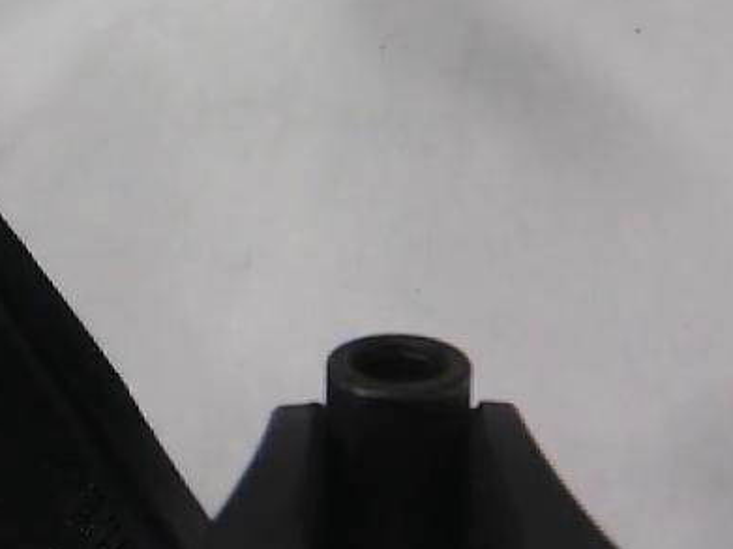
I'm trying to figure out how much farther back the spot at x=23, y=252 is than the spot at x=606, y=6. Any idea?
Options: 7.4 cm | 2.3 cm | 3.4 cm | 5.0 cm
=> 7.4 cm
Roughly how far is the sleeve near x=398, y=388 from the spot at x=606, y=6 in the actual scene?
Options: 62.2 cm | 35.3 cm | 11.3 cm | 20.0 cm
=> 20.0 cm
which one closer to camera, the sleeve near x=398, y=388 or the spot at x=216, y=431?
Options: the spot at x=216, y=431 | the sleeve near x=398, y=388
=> the sleeve near x=398, y=388
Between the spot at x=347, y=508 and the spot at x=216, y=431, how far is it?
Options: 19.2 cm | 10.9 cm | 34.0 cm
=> 19.2 cm
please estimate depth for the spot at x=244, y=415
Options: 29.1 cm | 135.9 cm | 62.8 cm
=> 29.1 cm
